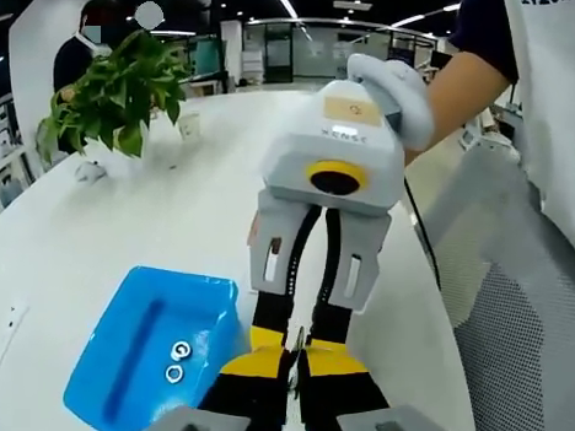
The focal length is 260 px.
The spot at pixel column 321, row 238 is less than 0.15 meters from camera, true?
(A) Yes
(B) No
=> B
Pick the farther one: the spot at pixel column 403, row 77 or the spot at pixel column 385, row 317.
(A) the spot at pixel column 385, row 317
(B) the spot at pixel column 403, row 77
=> A
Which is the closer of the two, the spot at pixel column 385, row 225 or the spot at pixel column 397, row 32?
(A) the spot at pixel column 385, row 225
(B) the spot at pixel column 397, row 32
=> A
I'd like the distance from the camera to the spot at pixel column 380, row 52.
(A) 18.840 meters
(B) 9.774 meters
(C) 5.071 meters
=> C
